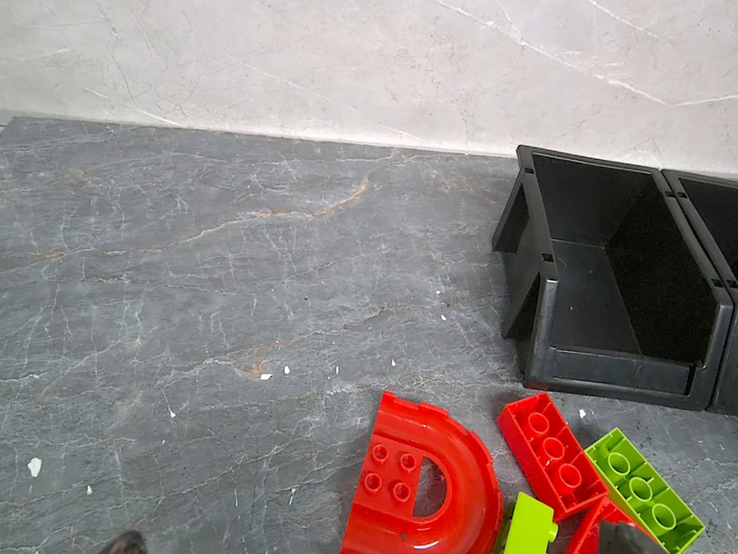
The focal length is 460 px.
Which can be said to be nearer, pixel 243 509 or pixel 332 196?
pixel 243 509

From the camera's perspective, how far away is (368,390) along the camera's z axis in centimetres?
30.3

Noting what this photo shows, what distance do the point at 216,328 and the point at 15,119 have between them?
12.57 inches

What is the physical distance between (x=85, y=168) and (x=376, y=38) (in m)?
0.293

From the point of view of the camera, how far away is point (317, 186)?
440mm

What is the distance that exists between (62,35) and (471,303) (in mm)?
445

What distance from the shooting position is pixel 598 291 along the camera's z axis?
0.385 metres

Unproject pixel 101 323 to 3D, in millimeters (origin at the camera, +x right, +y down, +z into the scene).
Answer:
(-182, 30, 316)

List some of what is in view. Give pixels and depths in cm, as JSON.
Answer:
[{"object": "red arch", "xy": [423, 503], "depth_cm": 25.3}]

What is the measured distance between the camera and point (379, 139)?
52.5 centimetres

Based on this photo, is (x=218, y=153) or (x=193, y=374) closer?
(x=193, y=374)

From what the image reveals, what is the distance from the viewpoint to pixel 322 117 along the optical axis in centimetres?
51.3

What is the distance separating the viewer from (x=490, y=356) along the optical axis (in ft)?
1.089

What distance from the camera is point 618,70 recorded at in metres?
0.494

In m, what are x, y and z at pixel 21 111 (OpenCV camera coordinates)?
(-0.359, -0.159, 0.494)

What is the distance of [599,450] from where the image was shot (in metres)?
0.270

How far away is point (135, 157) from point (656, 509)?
0.479 meters

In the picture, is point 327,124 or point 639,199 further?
point 327,124
